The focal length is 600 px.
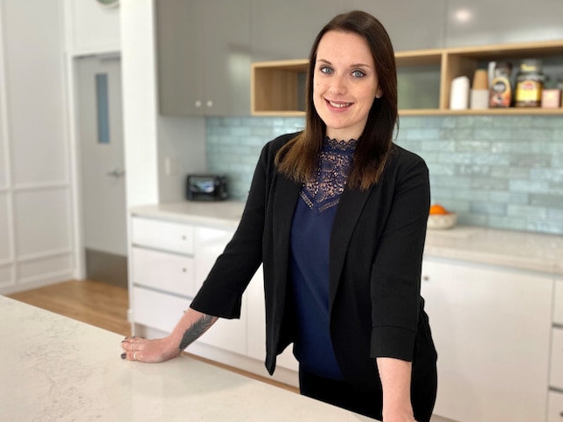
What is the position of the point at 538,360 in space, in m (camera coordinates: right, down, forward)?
(1.05, 0.61, 2.40)

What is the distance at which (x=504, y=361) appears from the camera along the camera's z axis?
8.14 ft

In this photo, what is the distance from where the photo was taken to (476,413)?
8.49ft

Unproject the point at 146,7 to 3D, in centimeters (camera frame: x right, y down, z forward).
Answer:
(-90, -136, 407)

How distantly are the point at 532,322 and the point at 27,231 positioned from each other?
420cm

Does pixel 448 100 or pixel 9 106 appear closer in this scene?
pixel 448 100

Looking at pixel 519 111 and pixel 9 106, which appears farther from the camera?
pixel 9 106

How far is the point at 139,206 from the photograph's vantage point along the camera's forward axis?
398 centimetres

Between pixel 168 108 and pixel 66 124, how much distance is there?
5.46 feet

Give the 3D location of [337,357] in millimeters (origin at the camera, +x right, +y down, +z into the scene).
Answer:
(129, 335, 1371)

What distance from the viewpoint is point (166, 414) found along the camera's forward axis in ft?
3.68

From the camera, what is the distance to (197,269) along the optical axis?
3.60 m

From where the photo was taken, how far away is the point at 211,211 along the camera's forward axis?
3704 mm

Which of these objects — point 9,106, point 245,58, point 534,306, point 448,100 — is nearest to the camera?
point 534,306

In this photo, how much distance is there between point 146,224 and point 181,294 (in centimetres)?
51

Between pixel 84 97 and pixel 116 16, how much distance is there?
823 millimetres

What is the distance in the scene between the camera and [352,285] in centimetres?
131

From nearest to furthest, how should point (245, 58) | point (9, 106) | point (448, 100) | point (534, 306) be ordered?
point (534, 306) < point (448, 100) < point (245, 58) < point (9, 106)

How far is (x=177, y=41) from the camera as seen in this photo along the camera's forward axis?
157 inches

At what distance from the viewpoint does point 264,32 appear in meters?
3.52

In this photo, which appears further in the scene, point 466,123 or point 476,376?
point 466,123

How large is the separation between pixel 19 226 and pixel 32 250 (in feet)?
0.78

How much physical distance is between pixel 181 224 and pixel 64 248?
225 cm
